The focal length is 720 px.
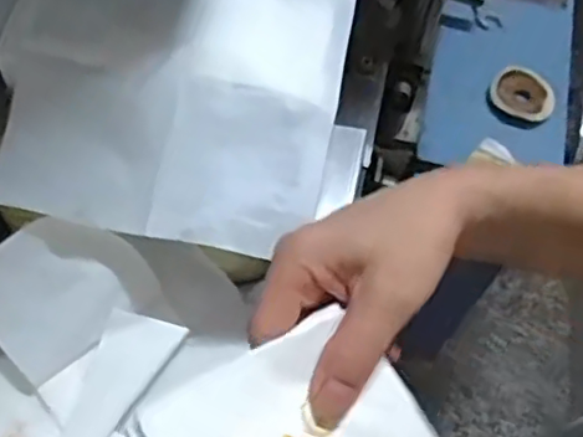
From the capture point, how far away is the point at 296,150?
0.493 meters

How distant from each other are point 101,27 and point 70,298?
19.1 centimetres

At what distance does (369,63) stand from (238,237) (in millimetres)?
264

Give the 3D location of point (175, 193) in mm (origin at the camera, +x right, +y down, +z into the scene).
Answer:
(-78, -17, 487)

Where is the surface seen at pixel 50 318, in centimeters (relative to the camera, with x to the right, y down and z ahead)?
(-16.7, 6.9, 49.1)

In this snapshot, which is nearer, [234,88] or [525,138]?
[234,88]

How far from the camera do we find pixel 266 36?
0.526 meters

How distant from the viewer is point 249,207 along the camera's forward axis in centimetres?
48.2

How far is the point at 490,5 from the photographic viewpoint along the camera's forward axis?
0.928 m

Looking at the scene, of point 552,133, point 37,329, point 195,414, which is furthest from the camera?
point 552,133

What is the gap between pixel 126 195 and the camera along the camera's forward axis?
48.8cm

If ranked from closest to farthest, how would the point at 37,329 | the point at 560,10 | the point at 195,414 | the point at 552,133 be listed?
1. the point at 195,414
2. the point at 37,329
3. the point at 552,133
4. the point at 560,10

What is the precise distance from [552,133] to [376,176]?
0.210 meters

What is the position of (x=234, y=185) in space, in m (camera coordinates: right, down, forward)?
(-0.039, -0.022, 0.487)

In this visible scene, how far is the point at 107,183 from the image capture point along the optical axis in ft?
1.609

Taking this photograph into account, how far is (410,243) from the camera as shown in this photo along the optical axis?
0.329 m

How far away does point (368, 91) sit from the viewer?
0.667 meters

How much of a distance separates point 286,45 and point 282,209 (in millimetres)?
124

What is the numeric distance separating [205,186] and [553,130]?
51.1cm

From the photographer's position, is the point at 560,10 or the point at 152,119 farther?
the point at 560,10

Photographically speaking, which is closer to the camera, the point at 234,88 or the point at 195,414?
the point at 195,414

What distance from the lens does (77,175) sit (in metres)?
0.491

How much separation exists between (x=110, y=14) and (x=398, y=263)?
0.313 m
